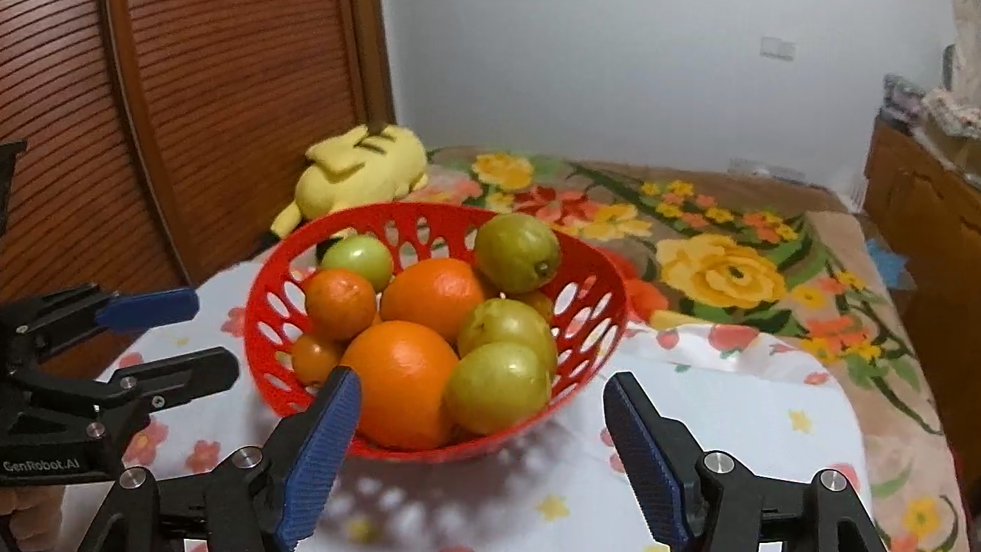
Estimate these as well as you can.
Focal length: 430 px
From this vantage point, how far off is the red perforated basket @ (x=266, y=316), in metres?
Around 0.257 m.
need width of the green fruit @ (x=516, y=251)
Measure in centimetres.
About 5.5 cm across.
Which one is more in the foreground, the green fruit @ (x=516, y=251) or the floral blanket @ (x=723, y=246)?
Going with the green fruit.
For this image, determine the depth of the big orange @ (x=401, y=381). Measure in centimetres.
Its depth is about 22.2 cm.
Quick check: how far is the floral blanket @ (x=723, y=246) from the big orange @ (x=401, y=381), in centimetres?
The distance is about 93.2 cm.
